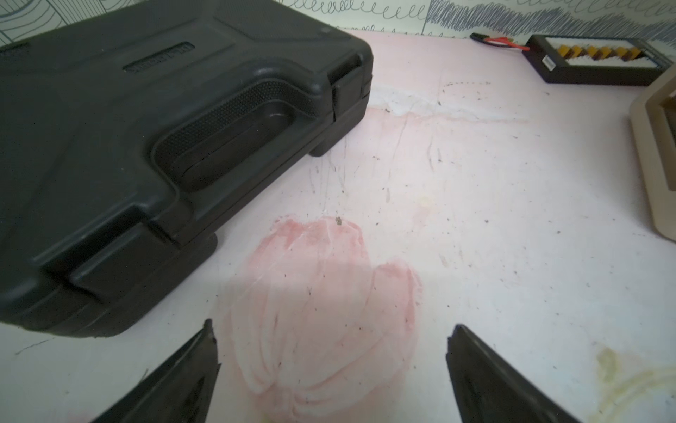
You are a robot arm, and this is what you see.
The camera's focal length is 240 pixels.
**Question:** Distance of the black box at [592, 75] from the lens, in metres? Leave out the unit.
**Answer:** 0.263

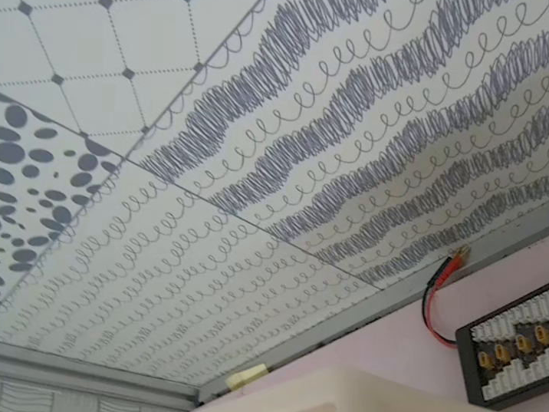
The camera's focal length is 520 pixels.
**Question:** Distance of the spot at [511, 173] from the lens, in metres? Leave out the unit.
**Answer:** 0.387

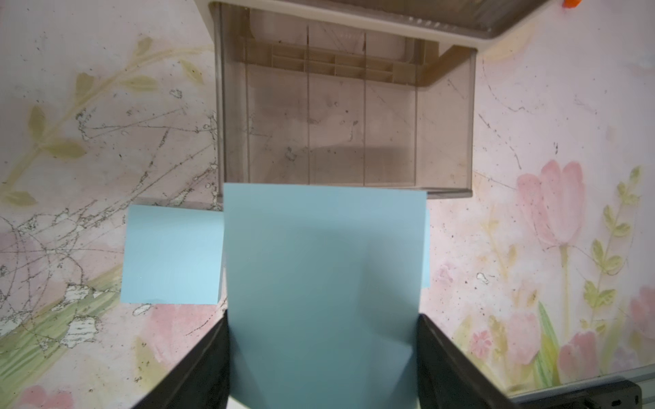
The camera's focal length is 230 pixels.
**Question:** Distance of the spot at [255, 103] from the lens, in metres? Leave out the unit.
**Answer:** 0.217

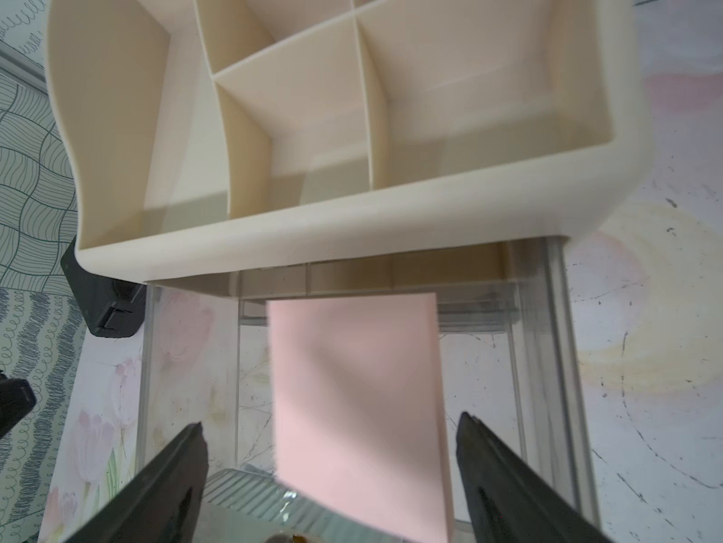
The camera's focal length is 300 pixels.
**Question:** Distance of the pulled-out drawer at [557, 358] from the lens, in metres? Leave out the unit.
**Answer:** 0.093

